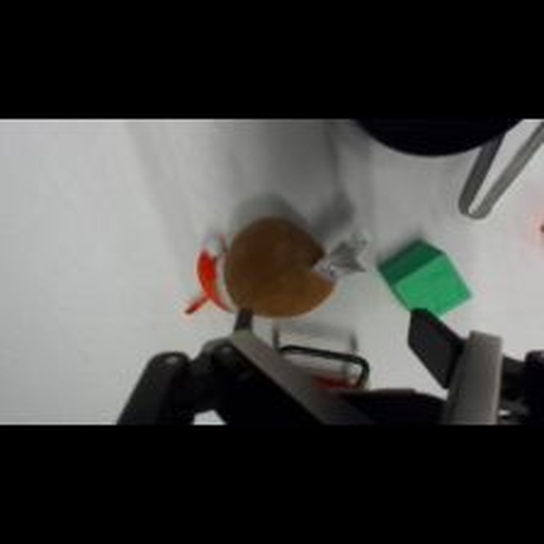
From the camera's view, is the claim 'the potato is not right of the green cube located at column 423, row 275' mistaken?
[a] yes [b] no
b
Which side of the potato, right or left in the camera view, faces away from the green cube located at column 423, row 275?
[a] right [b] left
b
